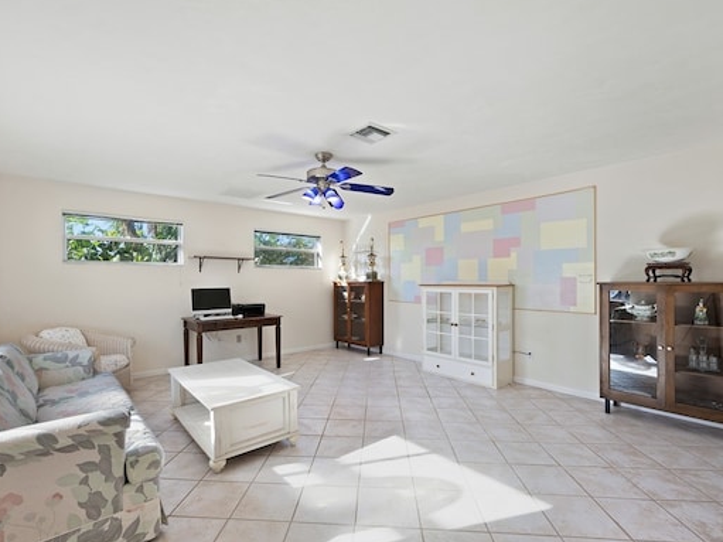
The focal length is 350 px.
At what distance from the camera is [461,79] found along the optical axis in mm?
1995

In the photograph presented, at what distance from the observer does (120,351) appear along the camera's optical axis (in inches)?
153

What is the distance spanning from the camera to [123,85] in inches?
77.7

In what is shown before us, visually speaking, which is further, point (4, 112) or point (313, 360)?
point (313, 360)

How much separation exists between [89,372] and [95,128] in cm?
208

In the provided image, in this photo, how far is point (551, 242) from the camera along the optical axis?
13.1 feet

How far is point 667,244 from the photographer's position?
10.7 ft

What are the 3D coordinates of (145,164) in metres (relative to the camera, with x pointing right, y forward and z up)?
(-2.08, 3.31, 1.01)

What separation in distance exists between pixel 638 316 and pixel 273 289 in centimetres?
456

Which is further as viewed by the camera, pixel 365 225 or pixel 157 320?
pixel 365 225

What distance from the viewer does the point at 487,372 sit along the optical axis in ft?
13.3

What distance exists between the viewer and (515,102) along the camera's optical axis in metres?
2.27

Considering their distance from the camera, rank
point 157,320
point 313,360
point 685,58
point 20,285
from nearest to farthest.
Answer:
point 685,58 → point 20,285 → point 157,320 → point 313,360

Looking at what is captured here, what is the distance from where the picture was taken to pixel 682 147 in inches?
123

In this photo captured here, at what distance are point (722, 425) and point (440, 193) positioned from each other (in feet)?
11.1

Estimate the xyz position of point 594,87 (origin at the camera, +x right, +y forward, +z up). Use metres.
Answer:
(1.34, 2.11, 1.06)

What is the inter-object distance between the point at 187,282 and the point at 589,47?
472 cm

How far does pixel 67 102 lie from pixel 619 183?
4.54 metres

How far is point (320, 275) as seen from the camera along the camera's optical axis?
619 centimetres

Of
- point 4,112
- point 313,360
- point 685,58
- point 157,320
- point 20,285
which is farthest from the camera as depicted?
point 313,360

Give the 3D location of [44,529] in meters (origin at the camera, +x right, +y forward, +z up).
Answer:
(-1.29, 1.35, -1.05)

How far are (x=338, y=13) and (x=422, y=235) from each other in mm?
3907

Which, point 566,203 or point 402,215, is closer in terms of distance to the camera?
point 566,203
